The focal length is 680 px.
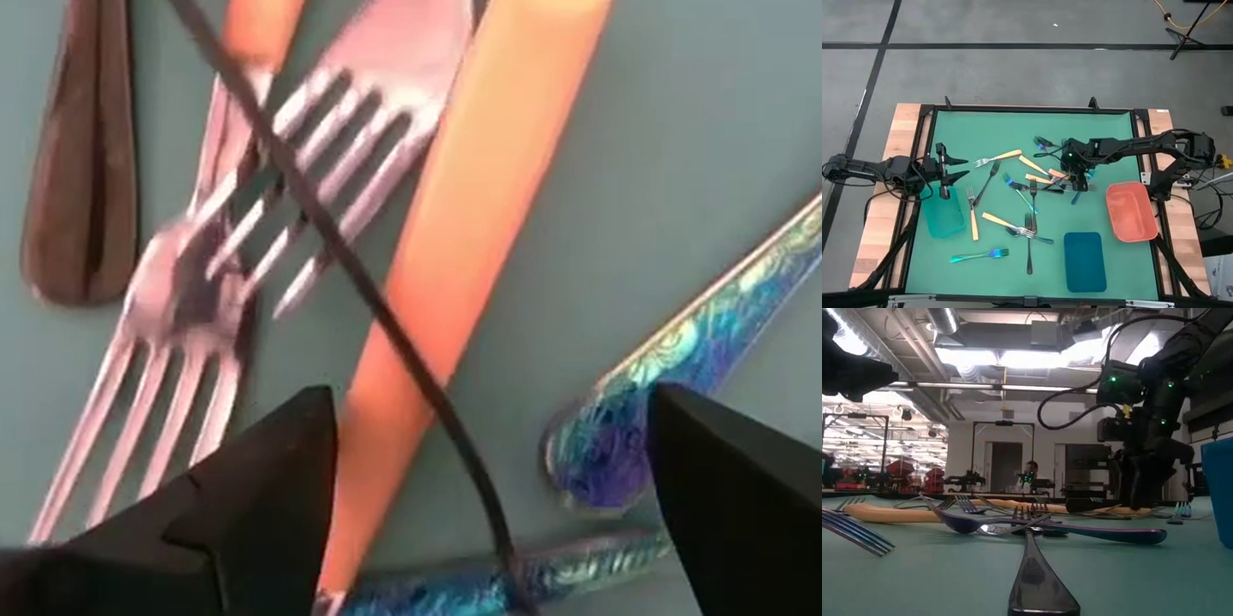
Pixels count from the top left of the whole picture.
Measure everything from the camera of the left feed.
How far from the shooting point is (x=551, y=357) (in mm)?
123

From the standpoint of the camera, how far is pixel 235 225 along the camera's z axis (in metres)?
0.123

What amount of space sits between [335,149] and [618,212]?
0.173 feet

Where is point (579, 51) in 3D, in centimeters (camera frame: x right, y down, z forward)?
(2.6, -4.0, 10.5)

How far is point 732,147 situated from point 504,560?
0.087 metres

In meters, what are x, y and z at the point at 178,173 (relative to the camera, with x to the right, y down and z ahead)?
(-0.042, -0.025, 0.124)

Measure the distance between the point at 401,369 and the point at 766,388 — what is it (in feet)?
0.224

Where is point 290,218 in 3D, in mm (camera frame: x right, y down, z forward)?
(-22, -16, 123)

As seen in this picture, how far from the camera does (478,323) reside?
4.85 inches

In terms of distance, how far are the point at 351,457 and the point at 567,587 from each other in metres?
0.047

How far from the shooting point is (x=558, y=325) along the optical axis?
0.123 m

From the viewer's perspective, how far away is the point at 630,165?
0.405 feet

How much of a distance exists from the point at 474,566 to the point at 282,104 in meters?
0.091

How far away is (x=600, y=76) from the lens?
0.123 m

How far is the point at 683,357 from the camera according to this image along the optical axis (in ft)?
0.400

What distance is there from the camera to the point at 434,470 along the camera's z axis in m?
0.124

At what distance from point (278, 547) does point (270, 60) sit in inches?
3.31

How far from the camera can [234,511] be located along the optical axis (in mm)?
65
